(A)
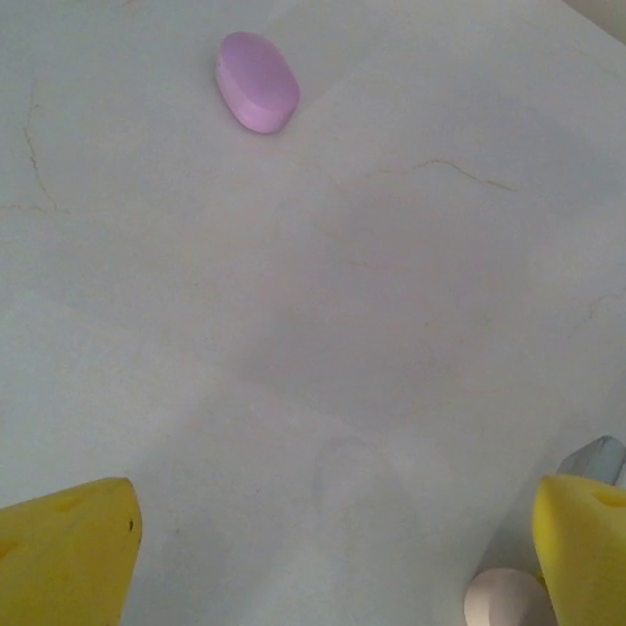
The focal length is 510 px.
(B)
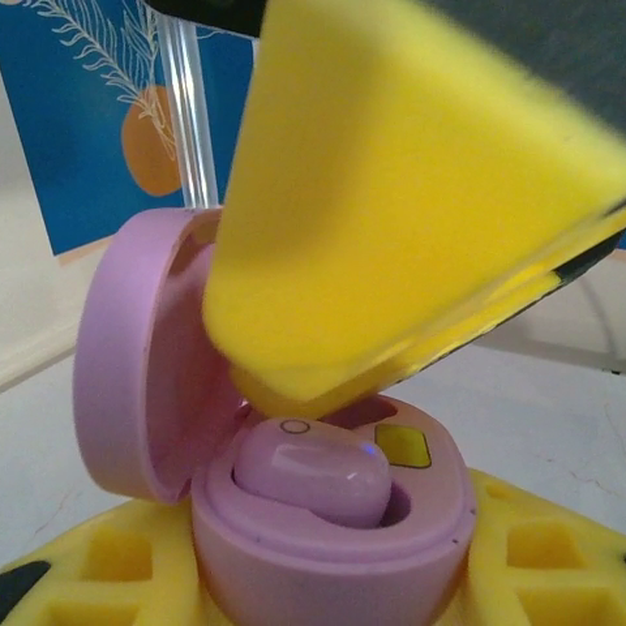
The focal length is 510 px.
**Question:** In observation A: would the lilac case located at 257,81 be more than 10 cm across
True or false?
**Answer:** False

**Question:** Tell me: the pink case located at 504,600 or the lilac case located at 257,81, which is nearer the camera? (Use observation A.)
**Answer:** The pink case

